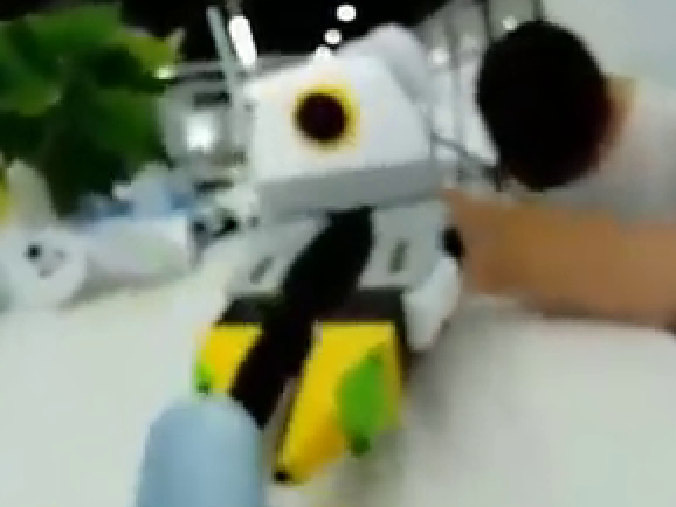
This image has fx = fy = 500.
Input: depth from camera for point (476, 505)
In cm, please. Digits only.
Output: 13.8
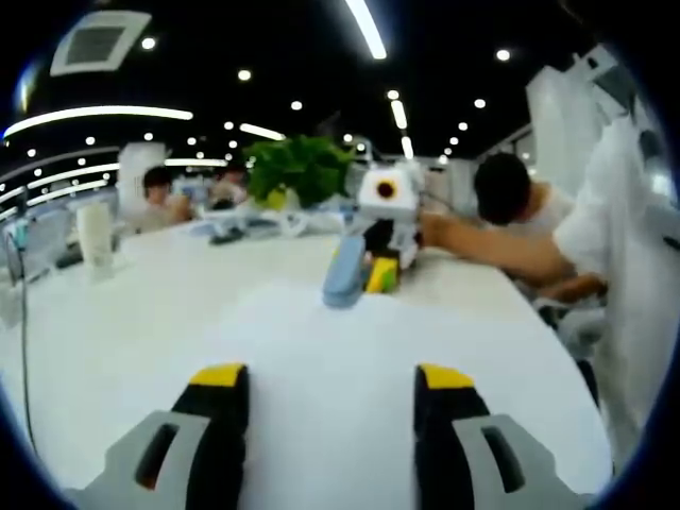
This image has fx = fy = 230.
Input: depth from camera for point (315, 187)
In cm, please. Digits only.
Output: 54.3
